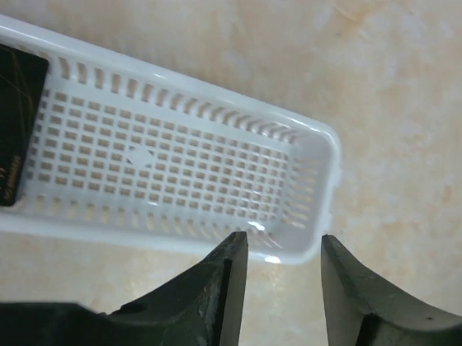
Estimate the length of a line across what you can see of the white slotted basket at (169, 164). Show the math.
Actual size ≈ 10.7 cm
Opposite edges: (113, 242), (136, 59)
Size in pixels = √((136 - 113)² + (242 - 59)²) = 184 px
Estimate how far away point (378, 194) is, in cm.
34.2
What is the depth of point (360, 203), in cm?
33.4
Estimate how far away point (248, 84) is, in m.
0.275
